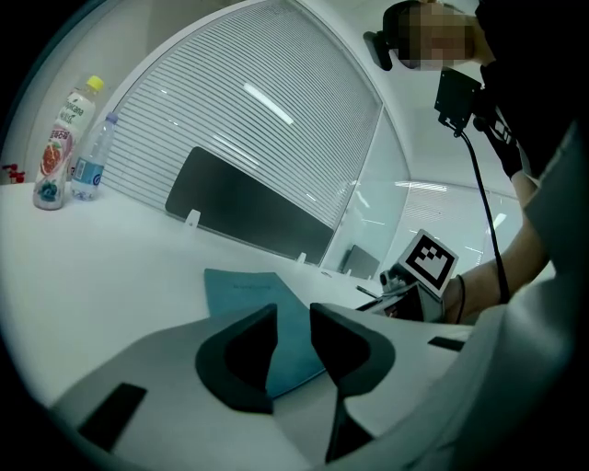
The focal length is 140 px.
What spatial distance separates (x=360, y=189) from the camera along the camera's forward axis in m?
0.927

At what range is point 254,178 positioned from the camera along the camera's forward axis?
477 millimetres

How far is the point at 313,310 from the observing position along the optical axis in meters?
0.097

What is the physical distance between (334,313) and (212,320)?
7.7 centimetres

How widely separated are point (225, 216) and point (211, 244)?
14.2 centimetres

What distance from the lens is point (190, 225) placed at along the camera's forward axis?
0.398 meters

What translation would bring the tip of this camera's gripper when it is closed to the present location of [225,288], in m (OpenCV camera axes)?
(-0.113, 0.031, 0.085)

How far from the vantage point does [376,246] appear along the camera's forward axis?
1.330m

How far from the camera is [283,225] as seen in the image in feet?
2.017

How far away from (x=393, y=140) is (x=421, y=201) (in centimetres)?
101.4

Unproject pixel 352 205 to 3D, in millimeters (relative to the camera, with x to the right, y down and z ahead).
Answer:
(404, -199, 913)

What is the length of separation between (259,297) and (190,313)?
106 millimetres

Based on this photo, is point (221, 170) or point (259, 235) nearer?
point (221, 170)

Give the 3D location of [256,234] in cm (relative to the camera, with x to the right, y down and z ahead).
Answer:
(-15.2, 0.0, 55.1)

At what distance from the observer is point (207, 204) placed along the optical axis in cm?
42.1

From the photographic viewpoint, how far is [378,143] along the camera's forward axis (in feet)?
3.155

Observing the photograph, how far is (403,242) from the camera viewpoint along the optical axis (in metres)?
1.569

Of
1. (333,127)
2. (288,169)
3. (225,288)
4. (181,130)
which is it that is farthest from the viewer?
(333,127)

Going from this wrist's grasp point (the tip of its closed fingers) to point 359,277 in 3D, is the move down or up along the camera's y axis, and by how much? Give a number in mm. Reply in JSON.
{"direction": "down", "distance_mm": 358}

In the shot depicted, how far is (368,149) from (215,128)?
1021mm

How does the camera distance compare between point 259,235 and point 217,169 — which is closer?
point 217,169

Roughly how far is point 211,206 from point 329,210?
620 mm

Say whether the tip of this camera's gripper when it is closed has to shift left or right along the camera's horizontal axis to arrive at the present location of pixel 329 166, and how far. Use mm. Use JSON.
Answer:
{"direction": "right", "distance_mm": 196}

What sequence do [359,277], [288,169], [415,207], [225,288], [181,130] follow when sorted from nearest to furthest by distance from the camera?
1. [225,288]
2. [181,130]
3. [288,169]
4. [359,277]
5. [415,207]

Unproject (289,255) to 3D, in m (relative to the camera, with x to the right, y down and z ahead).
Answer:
(-0.022, 0.105, 0.677)

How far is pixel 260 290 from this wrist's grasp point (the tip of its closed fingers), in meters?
0.143

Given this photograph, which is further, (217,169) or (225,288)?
(217,169)
